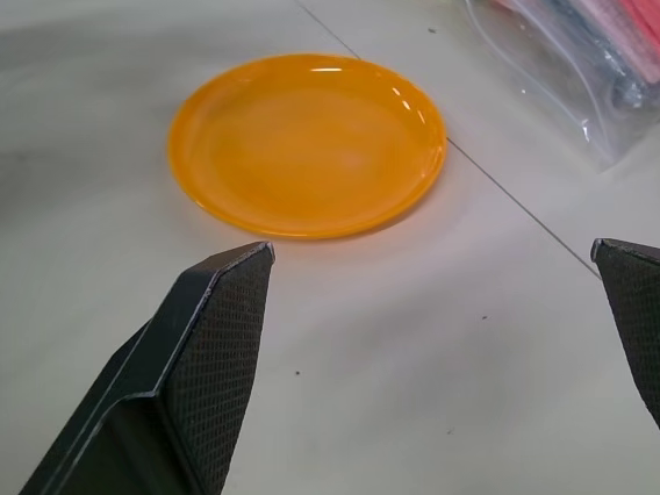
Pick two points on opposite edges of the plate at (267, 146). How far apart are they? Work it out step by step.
Real size ~ 19.9 cm
Endpoints: (169, 146), (445, 146)
Size in pixels = 445 - 169 = 276 px
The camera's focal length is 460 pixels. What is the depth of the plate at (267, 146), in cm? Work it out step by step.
Depth = focal length * real size / size in pixels = 460 * 19.9 / 276 = 33.2 cm
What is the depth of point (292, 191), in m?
0.310
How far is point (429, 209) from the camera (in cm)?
31.4
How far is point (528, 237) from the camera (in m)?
0.305
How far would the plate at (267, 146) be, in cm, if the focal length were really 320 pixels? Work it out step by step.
Depth = focal length * real size / size in pixels = 320 * 19.9 / 276 = 23.1 cm
